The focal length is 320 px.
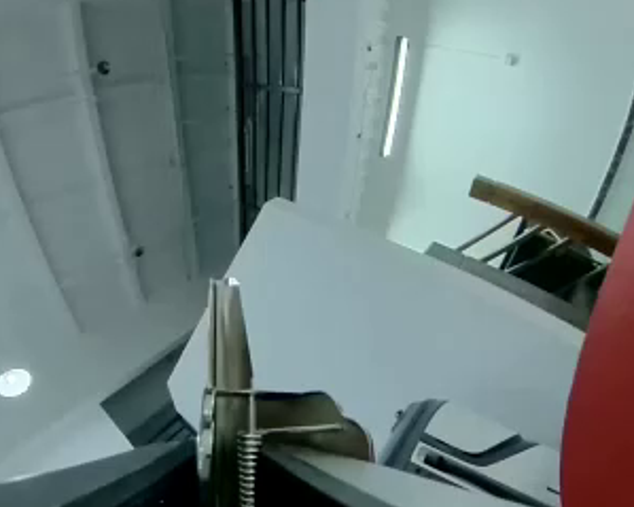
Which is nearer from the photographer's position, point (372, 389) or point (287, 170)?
point (372, 389)

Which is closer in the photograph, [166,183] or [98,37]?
[98,37]

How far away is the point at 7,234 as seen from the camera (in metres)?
3.23

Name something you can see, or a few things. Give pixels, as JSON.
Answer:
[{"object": "little spring", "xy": [249, 476]}]

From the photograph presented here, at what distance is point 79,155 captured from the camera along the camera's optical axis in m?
3.79

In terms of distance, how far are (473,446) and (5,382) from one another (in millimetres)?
6301

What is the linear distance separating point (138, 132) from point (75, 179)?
121.7 cm

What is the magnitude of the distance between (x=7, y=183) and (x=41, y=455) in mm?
4681

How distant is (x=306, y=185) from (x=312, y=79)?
3.600 feet

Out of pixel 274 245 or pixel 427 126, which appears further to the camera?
pixel 427 126

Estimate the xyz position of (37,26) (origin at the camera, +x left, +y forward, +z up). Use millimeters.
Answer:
(3162, 2634, 2978)

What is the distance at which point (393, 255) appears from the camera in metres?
1.34

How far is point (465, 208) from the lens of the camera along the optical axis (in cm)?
375.0

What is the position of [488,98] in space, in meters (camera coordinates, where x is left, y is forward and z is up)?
(-1.806, 3.188, 1.595)

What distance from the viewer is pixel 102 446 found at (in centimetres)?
405.5

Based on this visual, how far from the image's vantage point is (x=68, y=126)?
11.499 ft

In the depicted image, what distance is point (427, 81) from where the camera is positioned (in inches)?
135.52

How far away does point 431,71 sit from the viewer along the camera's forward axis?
3374mm
